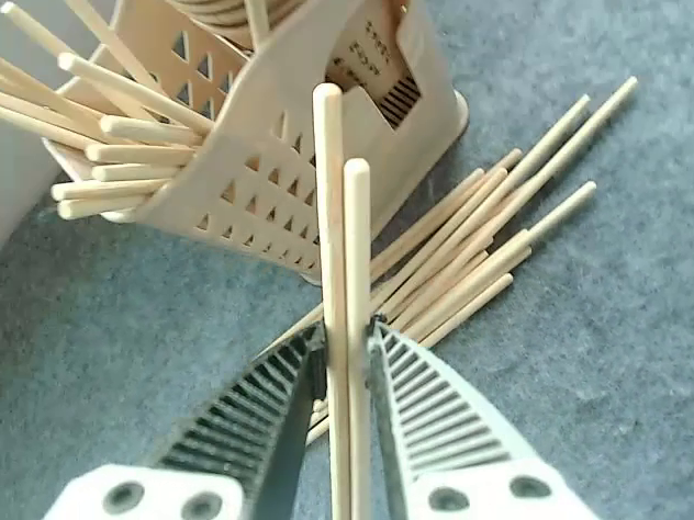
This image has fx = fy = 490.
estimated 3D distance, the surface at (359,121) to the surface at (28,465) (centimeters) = 36.9
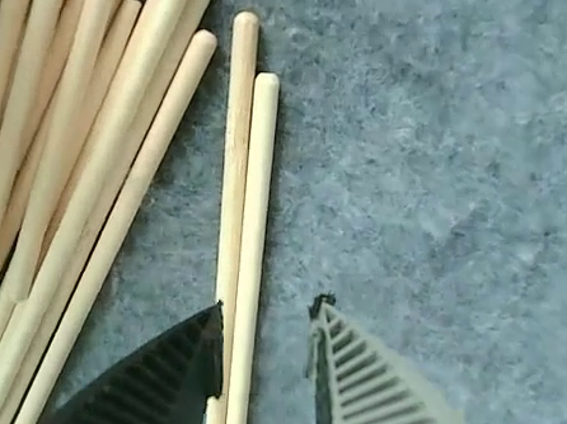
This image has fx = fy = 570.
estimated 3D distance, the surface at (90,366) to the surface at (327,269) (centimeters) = 7.4
